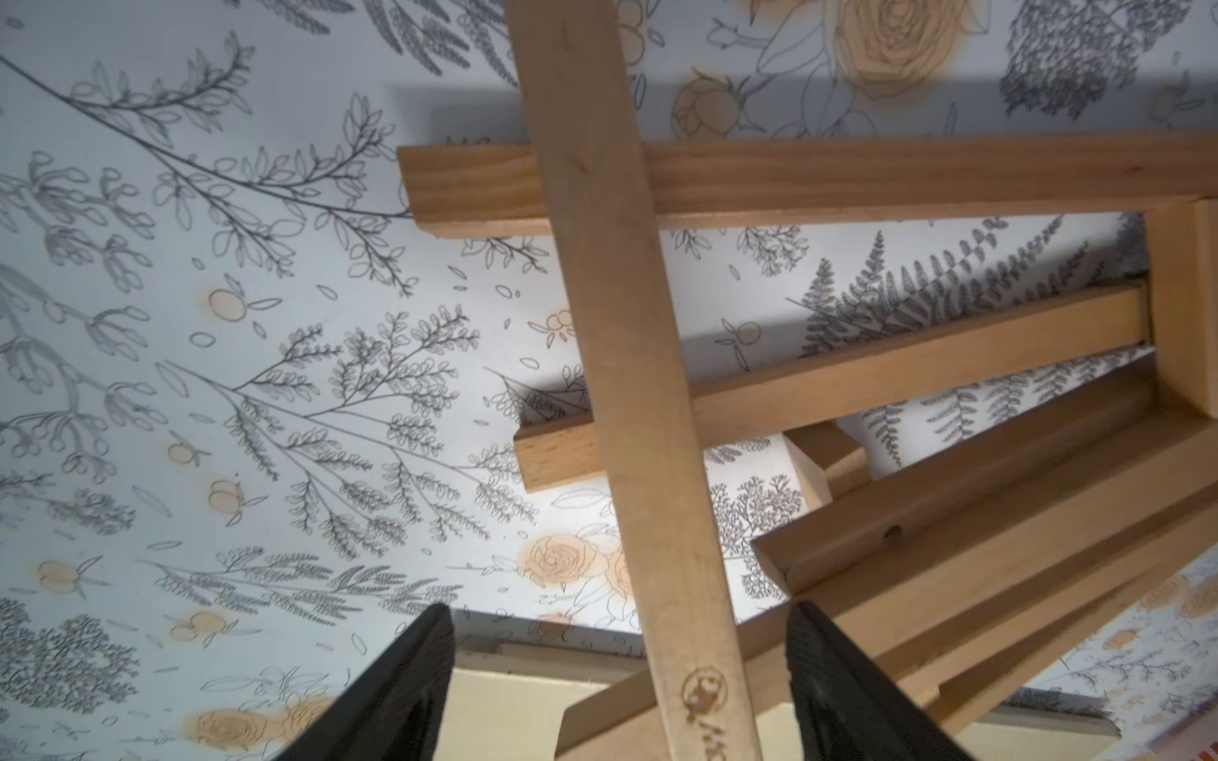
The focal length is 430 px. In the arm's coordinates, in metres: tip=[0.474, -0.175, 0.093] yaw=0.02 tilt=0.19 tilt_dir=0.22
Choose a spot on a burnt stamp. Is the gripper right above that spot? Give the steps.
Burnt stamp: at (705, 693)
Where the gripper would land: (586, 469)
Offset right in the image ≈ 0.018 m
Offset up in the image ≈ -0.010 m
Image right, in the arm's axes = (cos(yaw), sin(yaw)) = (cos(0.02), sin(0.02)) = (1.000, 0.020)
Image up, in the arm's axes = (-sin(yaw), cos(yaw)) = (-0.020, 1.000)
Move = offset right · image right + offset up · image up = 0.018 · (1.000, 0.020) + (-0.010) · (-0.020, 1.000) = (0.018, -0.010) m
New position = tip + move = (0.474, -0.175) + (0.018, -0.010) = (0.492, -0.185) m
Distance to move = √(0.018² + (-0.010)²) = 0.021 m
Lined up (within 0.02 m)? 0.021 ≥ 0.02, so no
